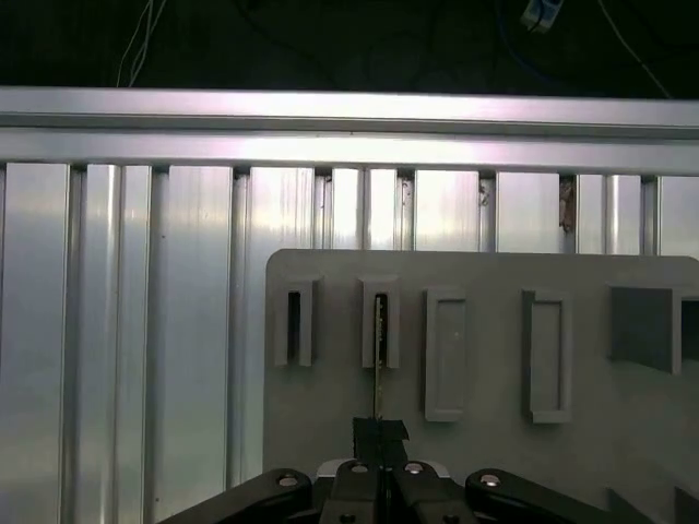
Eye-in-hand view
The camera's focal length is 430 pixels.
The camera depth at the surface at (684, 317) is 19.6 centimetres.
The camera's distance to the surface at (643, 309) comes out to 17.7 centimetres.
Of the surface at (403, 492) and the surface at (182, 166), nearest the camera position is the surface at (403, 492).
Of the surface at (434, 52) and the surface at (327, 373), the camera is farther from the surface at (434, 52).
